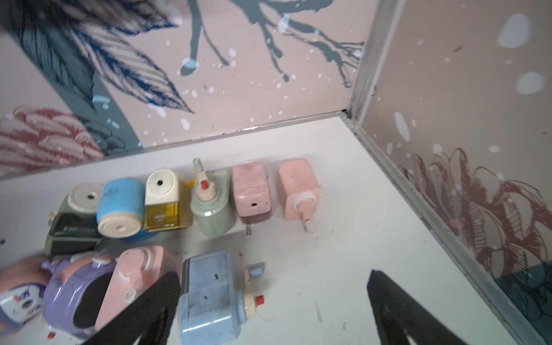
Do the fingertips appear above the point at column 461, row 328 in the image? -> Yes
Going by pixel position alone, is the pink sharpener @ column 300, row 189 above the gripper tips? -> Yes
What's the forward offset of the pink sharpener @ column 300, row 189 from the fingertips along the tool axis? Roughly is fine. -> 18 centimetres
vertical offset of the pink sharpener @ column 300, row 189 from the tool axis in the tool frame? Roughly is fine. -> 6 centimetres down
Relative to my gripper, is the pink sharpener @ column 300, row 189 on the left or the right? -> Right
